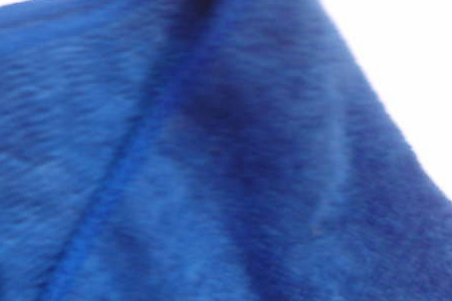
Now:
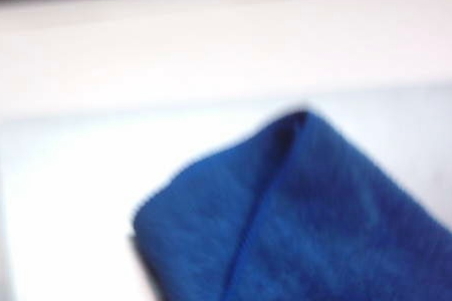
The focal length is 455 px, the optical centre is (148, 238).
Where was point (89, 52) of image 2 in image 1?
out of view
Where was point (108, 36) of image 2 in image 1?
out of view
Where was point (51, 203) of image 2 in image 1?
out of view
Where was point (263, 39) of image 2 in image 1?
out of view
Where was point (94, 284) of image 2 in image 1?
out of view
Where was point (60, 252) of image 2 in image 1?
out of view
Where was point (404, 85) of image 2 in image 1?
out of view
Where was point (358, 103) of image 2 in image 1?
out of view
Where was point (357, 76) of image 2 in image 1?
out of view
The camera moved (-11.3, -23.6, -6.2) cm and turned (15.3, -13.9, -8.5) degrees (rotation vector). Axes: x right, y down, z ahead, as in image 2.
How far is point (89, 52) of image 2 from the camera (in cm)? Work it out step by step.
In image 1: out of view, so can't triangulate
Depth by eye ≈ 27.8 cm
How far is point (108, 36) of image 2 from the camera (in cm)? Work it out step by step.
In image 1: out of view, so can't triangulate
Depth by eye ≈ 28.4 cm
